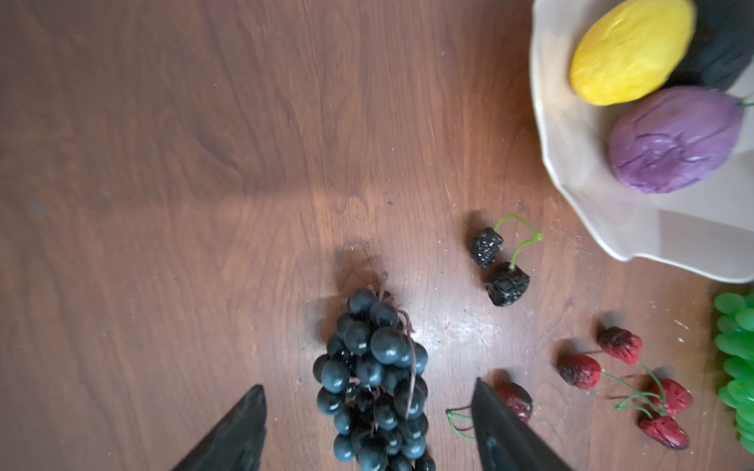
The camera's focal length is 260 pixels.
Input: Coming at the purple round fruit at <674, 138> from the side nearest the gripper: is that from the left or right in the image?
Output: left
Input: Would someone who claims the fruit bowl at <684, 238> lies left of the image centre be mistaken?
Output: yes
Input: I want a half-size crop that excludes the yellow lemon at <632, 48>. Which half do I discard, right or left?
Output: right
